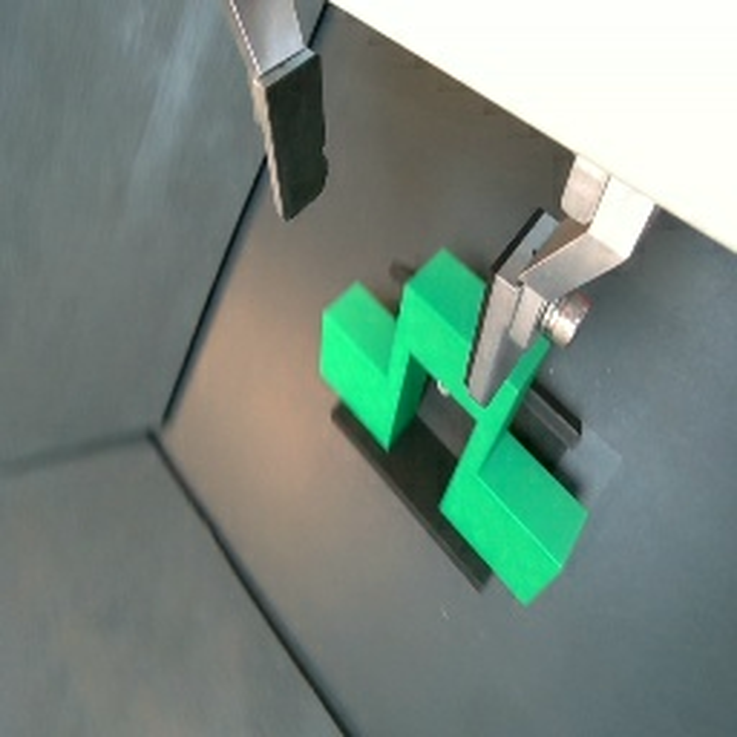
greater camera distance (the point at [418, 179], the point at [297, 626]) = the point at [297, 626]
depth of the point at [539, 680] = 0.269 meters
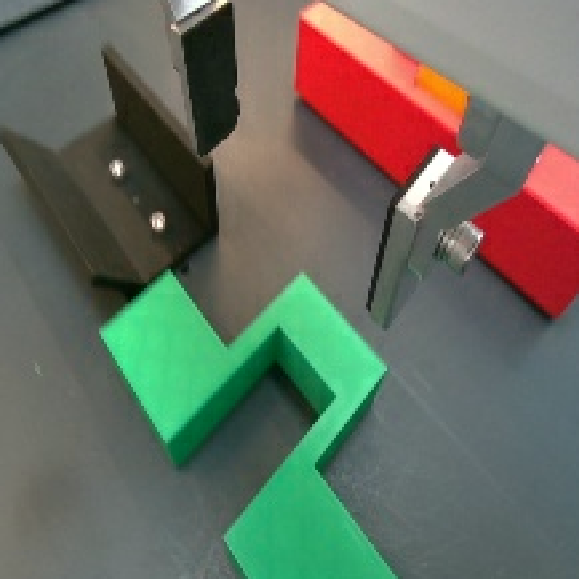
greater camera distance (the point at [198, 550], the point at [308, 68]) = the point at [308, 68]
depth of the point at [25, 9] = 0.367 meters
